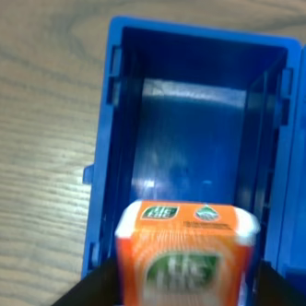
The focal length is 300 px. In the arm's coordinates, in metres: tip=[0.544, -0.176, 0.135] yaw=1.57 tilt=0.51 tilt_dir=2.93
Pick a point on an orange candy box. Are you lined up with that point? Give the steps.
Orange candy box: at (186, 266)
Going straight down, the gripper lands at: (180, 277)
Offset right in the image ≈ 0.001 m
Offset up in the image ≈ 0.008 m
Image right, in the arm's axes = (cos(yaw), sin(yaw)) = (cos(1.57), sin(1.57)) = (0.001, 1.000)
Image up, in the arm's axes = (-sin(yaw), cos(yaw)) = (-1.000, 0.001)
Move = offset right · image right + offset up · image up = 0.001 · (0.001, 1.000) + 0.008 · (-1.000, 0.001) = (-0.008, 0.001) m
Goal = tip + move = (0.544, -0.176) + (-0.008, 0.001) = (0.536, -0.175) m
Length of the move = √((-0.008)² + 0.001²) = 0.008 m
Lined up (within 0.02 m)? 0.008 < 0.02, so yes
